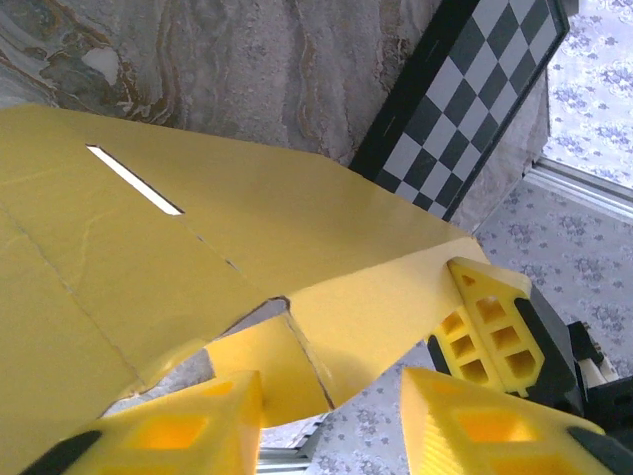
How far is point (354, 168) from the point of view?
0.409 metres

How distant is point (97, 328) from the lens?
0.079 metres

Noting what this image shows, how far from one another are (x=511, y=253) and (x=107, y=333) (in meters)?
0.781

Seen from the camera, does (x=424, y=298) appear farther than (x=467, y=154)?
No

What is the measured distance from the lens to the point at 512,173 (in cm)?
66.7

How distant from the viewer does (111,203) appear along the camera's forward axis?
12.3 cm

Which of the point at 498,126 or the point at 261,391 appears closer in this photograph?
the point at 261,391

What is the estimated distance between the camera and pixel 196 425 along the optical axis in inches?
2.76

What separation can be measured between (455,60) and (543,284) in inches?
19.31

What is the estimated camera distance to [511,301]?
16.4 cm

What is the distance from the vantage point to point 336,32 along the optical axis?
326 millimetres

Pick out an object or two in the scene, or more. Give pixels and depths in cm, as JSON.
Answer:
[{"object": "chequered board", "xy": [476, 87], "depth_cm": 41.2}, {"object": "paper box", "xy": [145, 256], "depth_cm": 10.1}]

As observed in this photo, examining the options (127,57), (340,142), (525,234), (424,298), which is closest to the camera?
(424,298)

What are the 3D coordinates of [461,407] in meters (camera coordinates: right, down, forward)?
(0.026, 0.030, 0.069)

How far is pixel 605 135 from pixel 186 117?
24.73 inches

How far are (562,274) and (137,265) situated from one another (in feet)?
2.493

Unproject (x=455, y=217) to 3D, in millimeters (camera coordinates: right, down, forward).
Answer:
(219, -32, 616)

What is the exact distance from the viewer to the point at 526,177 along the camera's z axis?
783 millimetres
